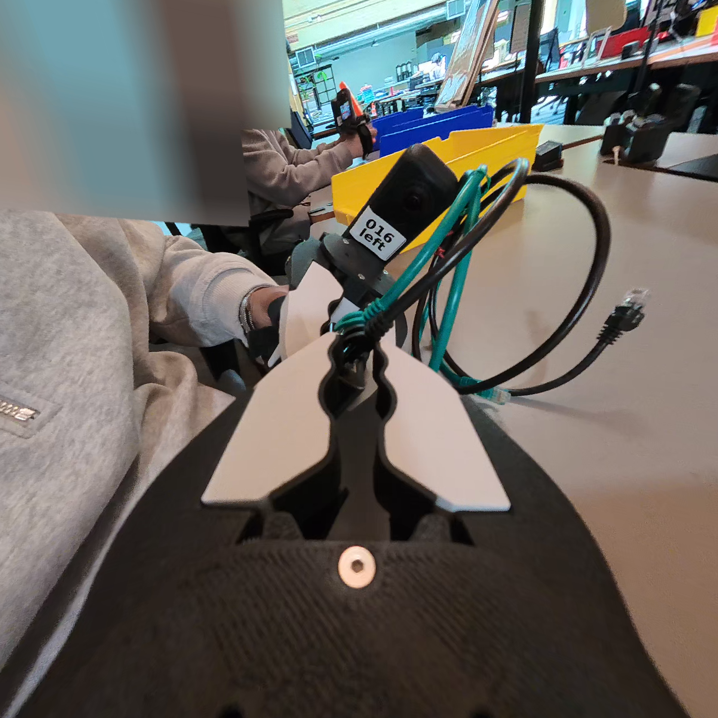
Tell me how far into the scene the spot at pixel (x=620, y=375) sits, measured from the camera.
about 226mm
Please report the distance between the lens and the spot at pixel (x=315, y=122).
about 4750mm
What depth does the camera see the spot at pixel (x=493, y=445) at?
about 79mm
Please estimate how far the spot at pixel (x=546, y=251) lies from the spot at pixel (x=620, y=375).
about 222mm
